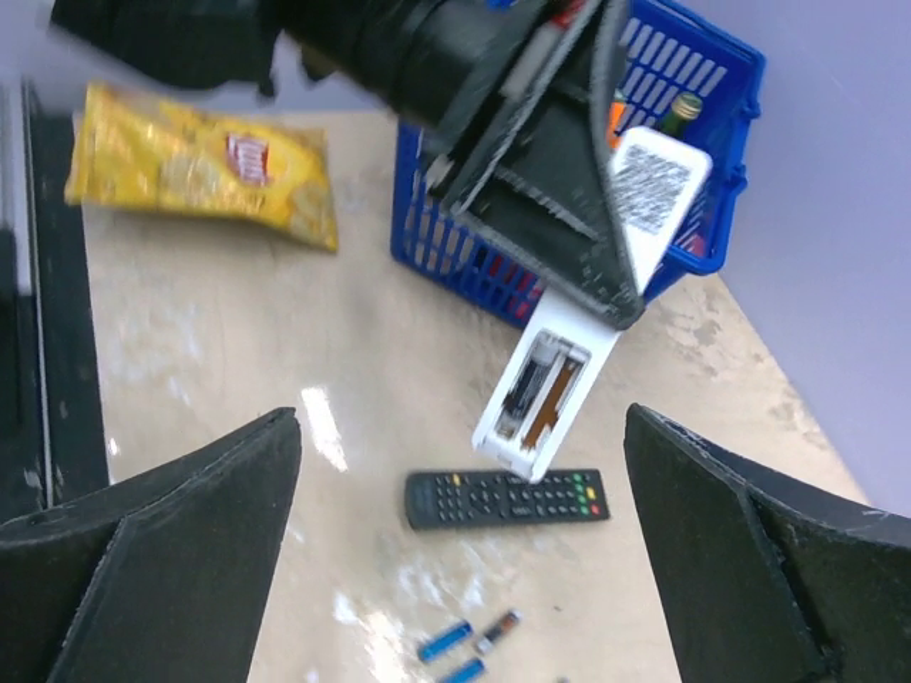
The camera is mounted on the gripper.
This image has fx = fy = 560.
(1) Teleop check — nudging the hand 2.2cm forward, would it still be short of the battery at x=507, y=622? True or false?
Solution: True.
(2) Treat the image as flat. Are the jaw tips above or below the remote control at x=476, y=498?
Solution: Above.
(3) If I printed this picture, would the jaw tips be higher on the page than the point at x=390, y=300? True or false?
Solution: False.
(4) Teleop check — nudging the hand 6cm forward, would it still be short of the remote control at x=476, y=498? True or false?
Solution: True.
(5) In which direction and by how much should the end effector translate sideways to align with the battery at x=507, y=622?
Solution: 3.3cm to the right.
